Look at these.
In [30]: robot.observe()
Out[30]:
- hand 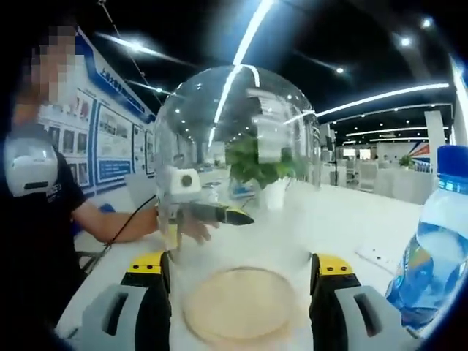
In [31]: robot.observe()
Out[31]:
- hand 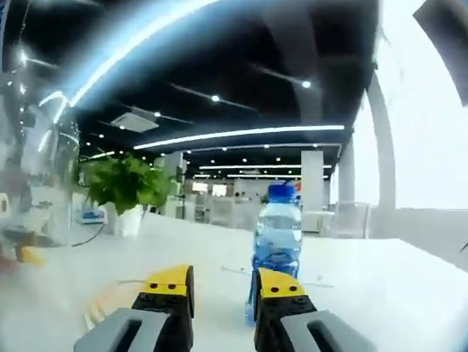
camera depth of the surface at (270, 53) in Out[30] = 2.00 meters
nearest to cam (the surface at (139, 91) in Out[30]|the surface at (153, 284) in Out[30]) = The surface at (153, 284) in Out[30]
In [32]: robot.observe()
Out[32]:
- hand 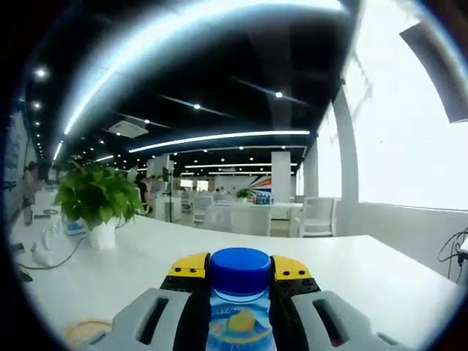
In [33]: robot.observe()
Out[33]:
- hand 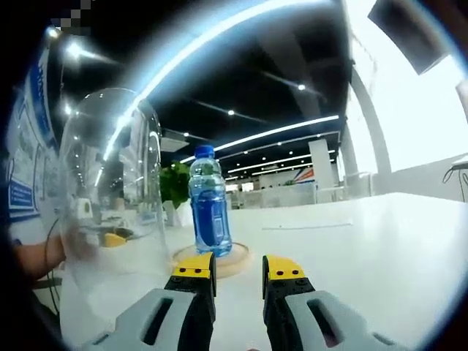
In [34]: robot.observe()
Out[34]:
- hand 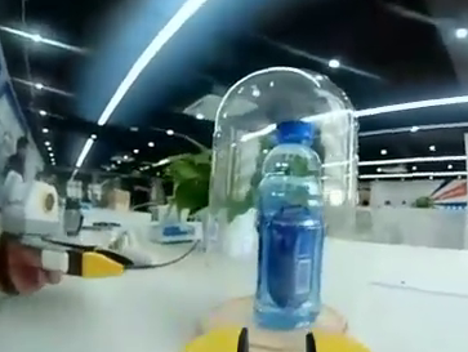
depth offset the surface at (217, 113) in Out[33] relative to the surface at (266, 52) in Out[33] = 1.47 meters
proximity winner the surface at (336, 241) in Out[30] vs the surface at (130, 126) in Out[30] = The surface at (336, 241) in Out[30]
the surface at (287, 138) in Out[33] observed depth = 4.77 meters
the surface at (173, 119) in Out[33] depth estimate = 3.18 meters
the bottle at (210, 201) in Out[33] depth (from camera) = 0.25 meters
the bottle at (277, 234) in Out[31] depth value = 0.22 meters
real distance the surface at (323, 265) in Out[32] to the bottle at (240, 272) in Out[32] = 0.51 meters
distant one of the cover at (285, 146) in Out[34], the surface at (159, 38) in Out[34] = The surface at (159, 38) in Out[34]
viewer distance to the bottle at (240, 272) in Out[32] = 0.07 meters
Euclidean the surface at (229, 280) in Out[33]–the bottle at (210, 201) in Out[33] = 0.13 meters
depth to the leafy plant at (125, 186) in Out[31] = 0.55 meters
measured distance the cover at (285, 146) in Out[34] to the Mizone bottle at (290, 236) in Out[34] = 0.09 meters
